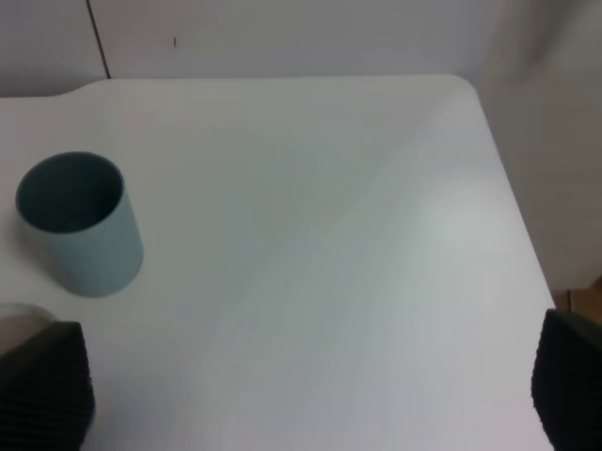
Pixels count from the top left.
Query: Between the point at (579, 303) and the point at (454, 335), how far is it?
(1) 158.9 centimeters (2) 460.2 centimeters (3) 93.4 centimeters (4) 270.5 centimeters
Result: 3
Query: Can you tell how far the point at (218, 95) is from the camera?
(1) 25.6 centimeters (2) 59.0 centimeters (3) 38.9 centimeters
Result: 2
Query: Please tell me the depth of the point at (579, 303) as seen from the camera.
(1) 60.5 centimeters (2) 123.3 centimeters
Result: 2
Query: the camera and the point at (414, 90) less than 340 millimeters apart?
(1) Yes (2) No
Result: 2
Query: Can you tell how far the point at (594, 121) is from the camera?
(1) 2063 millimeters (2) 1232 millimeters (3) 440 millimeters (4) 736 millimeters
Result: 4
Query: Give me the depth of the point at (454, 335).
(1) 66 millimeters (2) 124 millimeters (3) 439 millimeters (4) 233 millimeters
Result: 3
